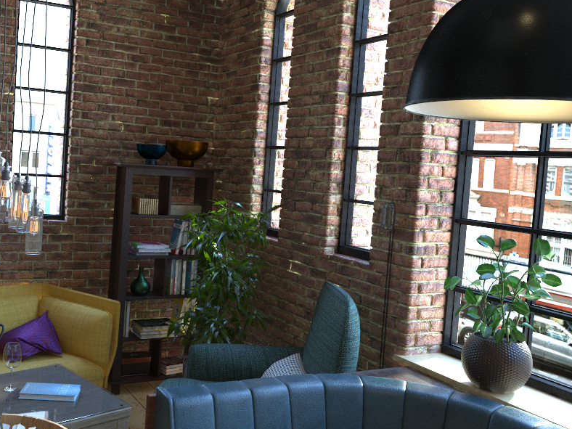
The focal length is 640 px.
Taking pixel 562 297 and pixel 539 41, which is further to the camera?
pixel 562 297

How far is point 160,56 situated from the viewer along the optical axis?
483 cm

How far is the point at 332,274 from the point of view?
3748mm

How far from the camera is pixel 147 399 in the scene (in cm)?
246

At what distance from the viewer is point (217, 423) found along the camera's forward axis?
244cm

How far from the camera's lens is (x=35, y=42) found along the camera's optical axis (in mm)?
4437

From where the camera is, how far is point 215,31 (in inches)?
199

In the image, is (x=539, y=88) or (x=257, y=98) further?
(x=257, y=98)

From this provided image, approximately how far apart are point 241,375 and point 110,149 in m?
2.05

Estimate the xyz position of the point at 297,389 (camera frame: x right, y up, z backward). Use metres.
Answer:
(0.05, -0.72, -2.66)

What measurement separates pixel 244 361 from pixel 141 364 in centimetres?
140

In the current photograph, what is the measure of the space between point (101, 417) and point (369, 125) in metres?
2.13

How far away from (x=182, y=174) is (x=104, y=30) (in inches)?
47.7

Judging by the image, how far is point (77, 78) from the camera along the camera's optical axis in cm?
450

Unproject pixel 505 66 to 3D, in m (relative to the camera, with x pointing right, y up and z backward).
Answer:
(0.43, 0.29, -1.30)

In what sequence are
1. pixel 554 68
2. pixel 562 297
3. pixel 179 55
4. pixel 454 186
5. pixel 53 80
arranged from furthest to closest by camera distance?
1. pixel 179 55
2. pixel 53 80
3. pixel 454 186
4. pixel 562 297
5. pixel 554 68

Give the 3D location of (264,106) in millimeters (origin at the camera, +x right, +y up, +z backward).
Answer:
(-156, 776, -4577)

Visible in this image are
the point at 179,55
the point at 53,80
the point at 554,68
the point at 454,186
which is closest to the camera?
the point at 554,68

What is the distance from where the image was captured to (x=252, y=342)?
452 cm

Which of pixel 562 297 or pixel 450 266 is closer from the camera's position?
pixel 562 297

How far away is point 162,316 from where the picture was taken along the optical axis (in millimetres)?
5041

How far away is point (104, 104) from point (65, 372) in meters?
2.07

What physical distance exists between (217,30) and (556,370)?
3484mm
